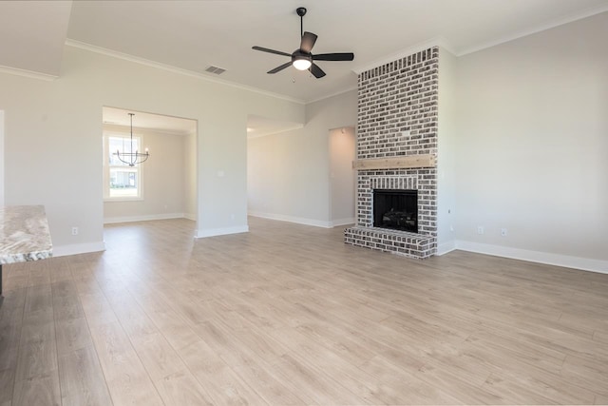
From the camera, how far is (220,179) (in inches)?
246

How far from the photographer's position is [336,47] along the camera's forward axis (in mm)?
4555

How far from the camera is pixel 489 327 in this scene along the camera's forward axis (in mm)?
2293

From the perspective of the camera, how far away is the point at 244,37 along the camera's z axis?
13.9 feet

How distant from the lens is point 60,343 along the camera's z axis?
2035 mm

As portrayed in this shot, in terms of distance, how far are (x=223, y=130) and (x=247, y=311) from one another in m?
4.54

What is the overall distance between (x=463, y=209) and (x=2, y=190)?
22.0 feet

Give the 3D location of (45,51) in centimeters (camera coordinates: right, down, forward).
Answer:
(-300, -175, 348)

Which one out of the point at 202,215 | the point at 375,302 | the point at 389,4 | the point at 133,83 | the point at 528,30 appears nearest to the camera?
the point at 375,302

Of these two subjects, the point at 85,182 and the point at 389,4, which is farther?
the point at 85,182

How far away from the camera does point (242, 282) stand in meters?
3.32

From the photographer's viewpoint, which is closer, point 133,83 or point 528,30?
point 528,30

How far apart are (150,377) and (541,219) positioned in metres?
4.81

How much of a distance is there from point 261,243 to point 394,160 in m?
2.71

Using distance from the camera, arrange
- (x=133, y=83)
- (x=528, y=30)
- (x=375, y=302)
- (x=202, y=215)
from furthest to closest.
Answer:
(x=202, y=215) > (x=133, y=83) > (x=528, y=30) > (x=375, y=302)

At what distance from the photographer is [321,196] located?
7422mm

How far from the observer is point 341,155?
25.1ft

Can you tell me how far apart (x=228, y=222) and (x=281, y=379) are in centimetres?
498

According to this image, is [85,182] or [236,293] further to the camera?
[85,182]

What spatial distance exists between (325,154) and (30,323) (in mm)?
5978

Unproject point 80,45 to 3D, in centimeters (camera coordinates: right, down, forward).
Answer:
(-329, -232, 442)

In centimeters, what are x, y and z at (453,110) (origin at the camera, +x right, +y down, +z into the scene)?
(241, -149, 484)

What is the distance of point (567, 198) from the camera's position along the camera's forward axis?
3887 millimetres
